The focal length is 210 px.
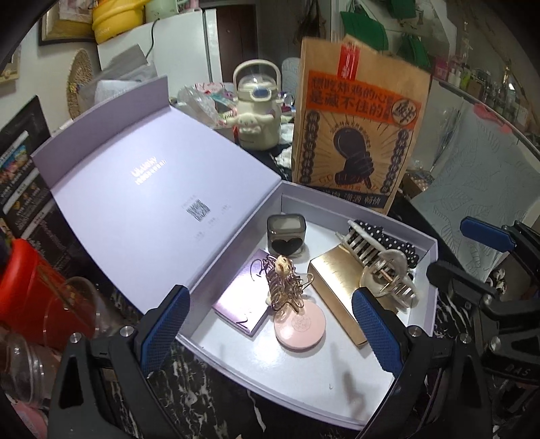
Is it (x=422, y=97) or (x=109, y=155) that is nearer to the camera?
(x=422, y=97)

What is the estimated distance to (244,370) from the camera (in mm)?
168

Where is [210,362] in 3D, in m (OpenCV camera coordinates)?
(-0.045, 0.101, 0.129)

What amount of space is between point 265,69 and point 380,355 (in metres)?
0.456

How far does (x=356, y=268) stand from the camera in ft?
0.650

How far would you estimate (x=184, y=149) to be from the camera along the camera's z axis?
0.230 m

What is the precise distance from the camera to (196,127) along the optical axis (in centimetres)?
25.4

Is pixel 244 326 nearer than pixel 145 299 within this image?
No

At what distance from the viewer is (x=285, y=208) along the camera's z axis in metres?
0.294

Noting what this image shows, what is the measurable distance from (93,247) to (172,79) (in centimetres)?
81.2

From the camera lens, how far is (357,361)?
0.547 feet

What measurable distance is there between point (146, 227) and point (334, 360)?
22.8 centimetres

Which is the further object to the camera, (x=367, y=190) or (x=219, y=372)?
(x=367, y=190)

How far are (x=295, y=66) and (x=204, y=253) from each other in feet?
2.521

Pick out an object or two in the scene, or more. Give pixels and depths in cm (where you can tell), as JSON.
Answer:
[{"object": "wire hair clip", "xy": [287, 287]}, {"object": "purple case", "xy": [236, 304], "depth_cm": 20.0}, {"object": "pink round compact", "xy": [300, 327], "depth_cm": 17.6}, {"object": "lilac box", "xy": [337, 408]}]

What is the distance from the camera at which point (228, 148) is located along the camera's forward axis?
0.256 m

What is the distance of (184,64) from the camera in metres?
0.589

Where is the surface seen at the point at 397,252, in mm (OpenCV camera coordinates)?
(116, 22, 162)
